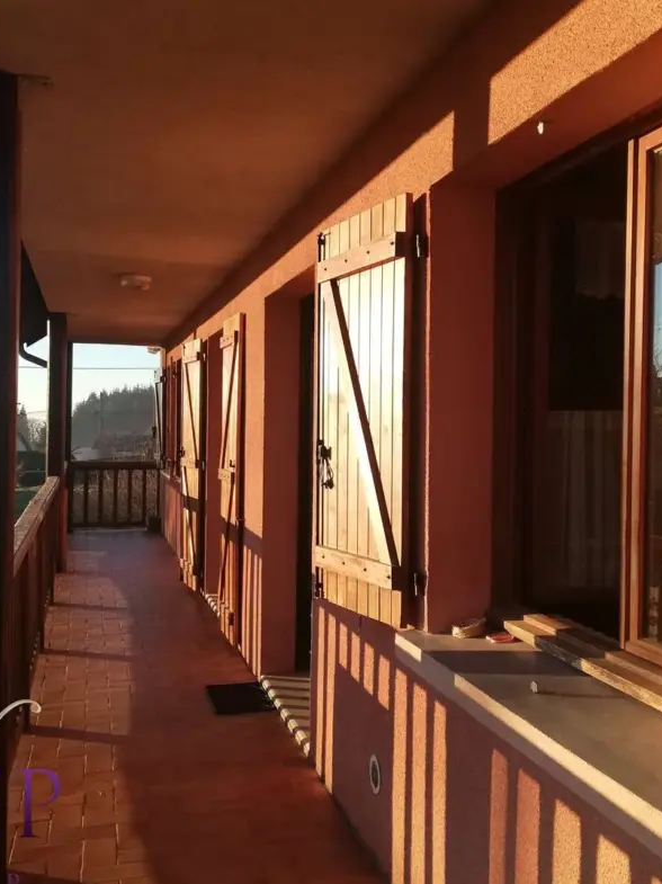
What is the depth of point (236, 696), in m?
4.859
